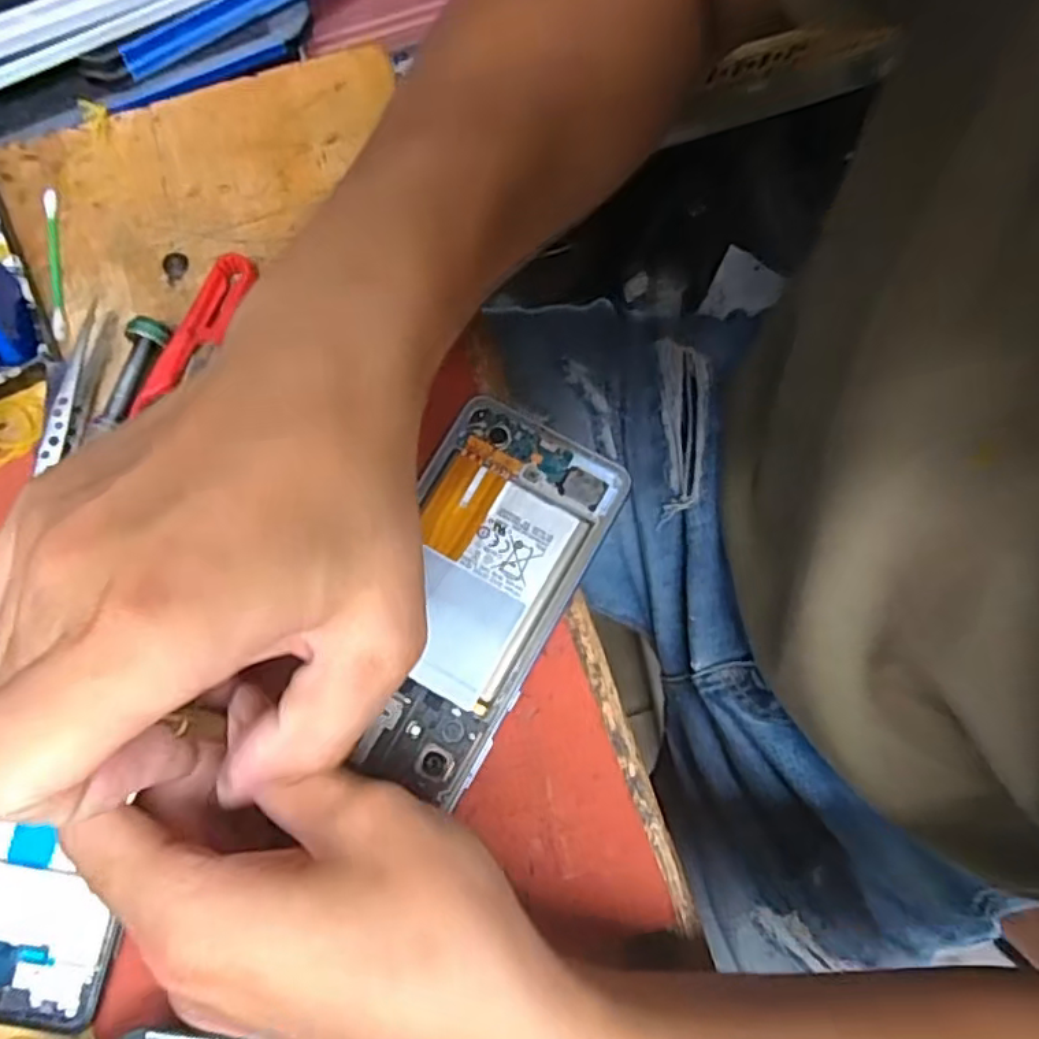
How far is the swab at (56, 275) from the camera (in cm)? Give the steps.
Edges: (49, 187), (61, 342)
Physical size ≈ 6.7 cm
Apparent size = √((61 - 49)² + (342 - 187)²) = 155 px
Focal length ≈ 770 px
Depth = focal length × physical size / apparent size = 770 × 6.7 / 155 = 33.3 cm
